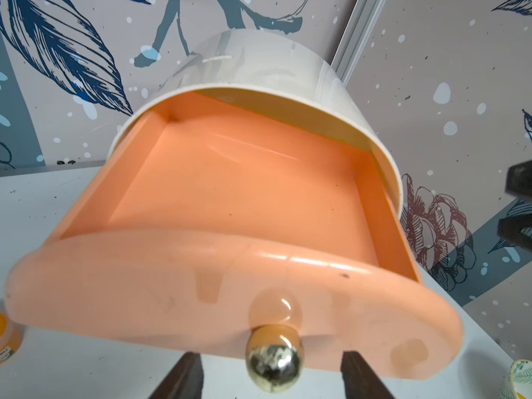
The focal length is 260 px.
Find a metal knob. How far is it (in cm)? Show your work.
Position in the image: (274, 349)
Opposite edges: (245, 358), (303, 358)
Size in pixels = 303 - 245 = 58 px
Actual size ≈ 2.2 cm
Distance from the camera = focal length × actual size / size in pixels = 260 × 2.2 / 58 = 9.9 cm
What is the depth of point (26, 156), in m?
0.38
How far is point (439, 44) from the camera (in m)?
0.46
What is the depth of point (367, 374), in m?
0.08
